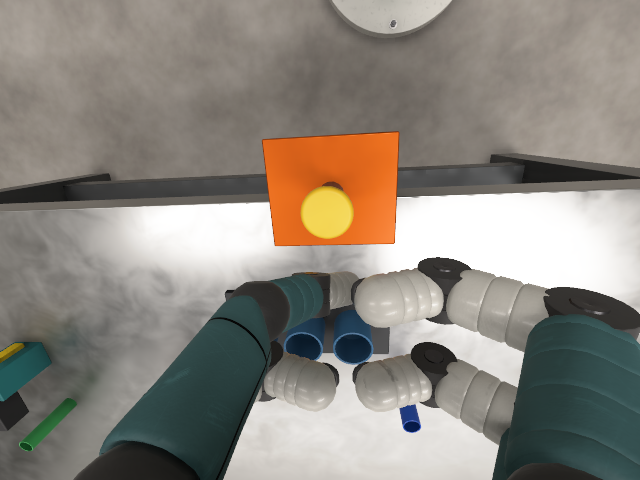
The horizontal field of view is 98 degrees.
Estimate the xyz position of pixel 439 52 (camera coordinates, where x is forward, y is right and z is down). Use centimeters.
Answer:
(94.7, 40.4, -63.5)

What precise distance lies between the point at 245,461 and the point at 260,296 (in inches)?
23.61

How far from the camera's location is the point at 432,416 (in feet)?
1.43

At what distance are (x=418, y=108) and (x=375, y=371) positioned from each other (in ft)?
3.63

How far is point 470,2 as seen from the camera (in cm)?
89.3

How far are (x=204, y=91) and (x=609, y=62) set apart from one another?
1390mm

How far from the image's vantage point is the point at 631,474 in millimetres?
34

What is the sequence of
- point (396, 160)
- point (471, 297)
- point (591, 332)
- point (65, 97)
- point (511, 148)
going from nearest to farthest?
point (591, 332), point (471, 297), point (396, 160), point (511, 148), point (65, 97)

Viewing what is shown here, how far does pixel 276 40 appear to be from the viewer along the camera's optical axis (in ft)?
3.20

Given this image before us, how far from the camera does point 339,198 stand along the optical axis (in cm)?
22.1

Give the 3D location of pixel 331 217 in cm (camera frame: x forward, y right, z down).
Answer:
(22.8, 0.9, -1.8)

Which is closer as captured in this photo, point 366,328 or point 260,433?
point 366,328

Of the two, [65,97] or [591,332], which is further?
[65,97]

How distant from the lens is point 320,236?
23.5 centimetres

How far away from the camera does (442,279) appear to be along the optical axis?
0.08 m

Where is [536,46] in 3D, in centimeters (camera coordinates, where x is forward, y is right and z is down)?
(91.9, 71.1, -63.5)

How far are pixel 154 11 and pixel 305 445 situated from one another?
4.488 ft

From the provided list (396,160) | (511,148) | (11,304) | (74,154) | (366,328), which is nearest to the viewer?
(396,160)

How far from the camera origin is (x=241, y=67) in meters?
1.01

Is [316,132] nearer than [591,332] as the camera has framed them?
No

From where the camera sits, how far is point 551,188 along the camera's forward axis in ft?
1.03

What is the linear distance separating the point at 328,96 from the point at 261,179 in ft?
1.33

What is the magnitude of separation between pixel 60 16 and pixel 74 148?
18.20 inches
